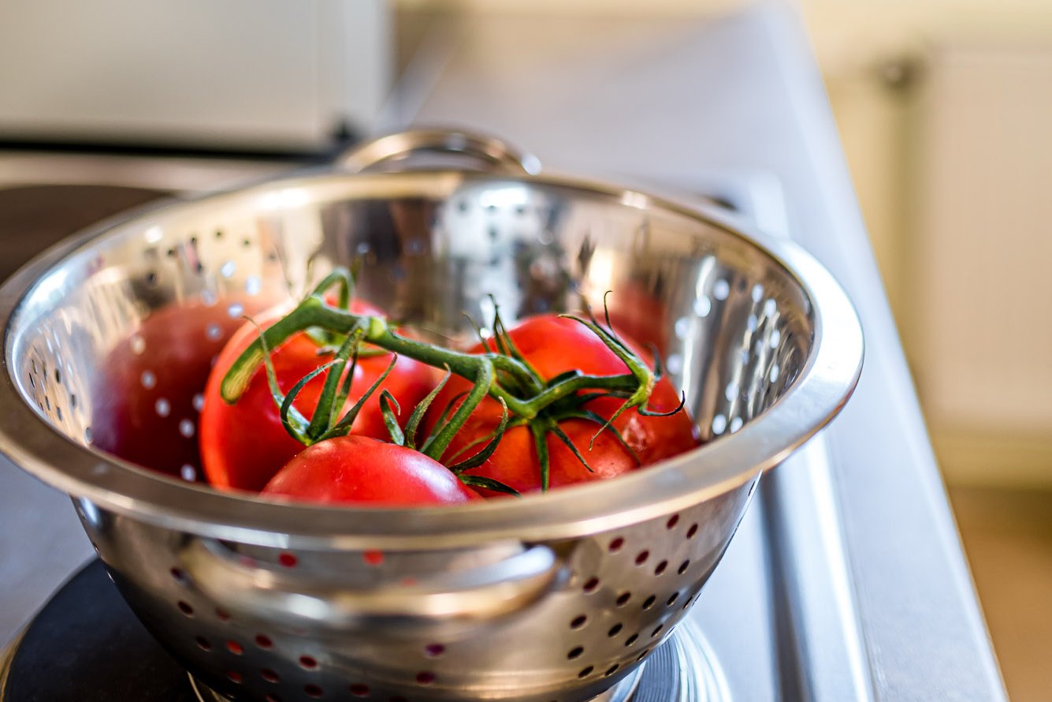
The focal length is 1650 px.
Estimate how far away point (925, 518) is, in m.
0.541
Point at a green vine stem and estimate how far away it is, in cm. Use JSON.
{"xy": [445, 358], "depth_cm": 44.9}
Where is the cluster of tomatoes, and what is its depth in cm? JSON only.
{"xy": [430, 408], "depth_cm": 47.9}
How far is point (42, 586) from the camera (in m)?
0.507
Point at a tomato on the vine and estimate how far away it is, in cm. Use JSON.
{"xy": [607, 447], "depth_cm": 44.9}
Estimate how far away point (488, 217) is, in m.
0.575
